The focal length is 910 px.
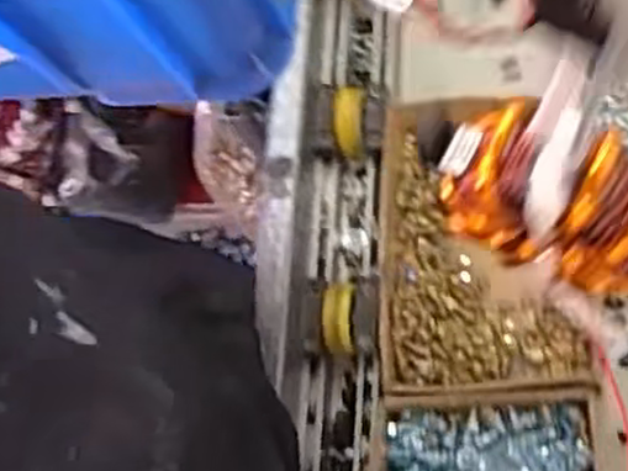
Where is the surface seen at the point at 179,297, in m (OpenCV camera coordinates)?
(-0.061, 0.030, 0.475)

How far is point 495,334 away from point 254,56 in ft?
0.84

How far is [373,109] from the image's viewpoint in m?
0.68

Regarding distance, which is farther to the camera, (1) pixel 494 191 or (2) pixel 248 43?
(2) pixel 248 43

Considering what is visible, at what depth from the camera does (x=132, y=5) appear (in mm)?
582

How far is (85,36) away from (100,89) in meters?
0.07

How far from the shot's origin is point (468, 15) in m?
0.73

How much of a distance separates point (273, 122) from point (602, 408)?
30.6cm

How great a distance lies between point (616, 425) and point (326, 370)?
0.21 m

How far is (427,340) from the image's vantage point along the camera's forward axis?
0.64 meters

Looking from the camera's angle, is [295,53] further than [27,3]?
Yes

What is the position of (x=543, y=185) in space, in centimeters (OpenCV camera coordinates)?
(7.9, -1.7, 30.9)

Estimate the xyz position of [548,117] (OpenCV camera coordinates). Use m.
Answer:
(0.077, -0.039, 0.295)

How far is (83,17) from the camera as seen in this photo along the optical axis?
60.0cm

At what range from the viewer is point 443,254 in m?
0.67

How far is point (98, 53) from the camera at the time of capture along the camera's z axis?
2.122ft

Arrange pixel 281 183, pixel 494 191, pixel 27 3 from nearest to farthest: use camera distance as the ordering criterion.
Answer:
pixel 494 191 → pixel 27 3 → pixel 281 183

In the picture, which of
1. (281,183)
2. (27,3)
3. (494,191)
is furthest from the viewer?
(281,183)

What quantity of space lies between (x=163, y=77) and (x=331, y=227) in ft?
0.51

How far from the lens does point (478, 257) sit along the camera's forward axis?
0.66 m

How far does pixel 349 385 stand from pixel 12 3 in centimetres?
31.8

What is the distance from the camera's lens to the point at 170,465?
12.46 inches

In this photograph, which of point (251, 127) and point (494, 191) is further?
point (251, 127)
